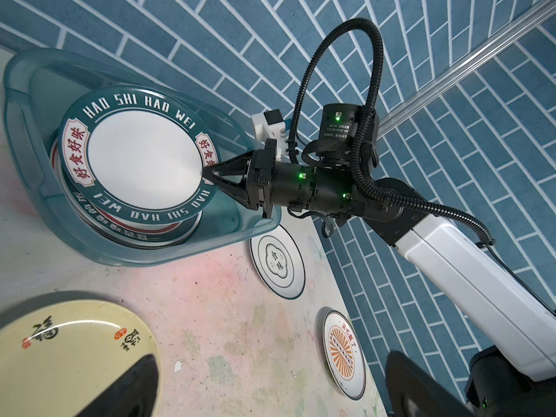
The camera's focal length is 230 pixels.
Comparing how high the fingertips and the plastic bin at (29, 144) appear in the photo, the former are lower.
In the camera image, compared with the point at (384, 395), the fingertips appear higher.
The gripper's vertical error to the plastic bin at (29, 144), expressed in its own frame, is 5.6 cm up.
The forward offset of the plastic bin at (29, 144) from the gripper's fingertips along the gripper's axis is 14.4 cm.
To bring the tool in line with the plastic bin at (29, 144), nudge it left.
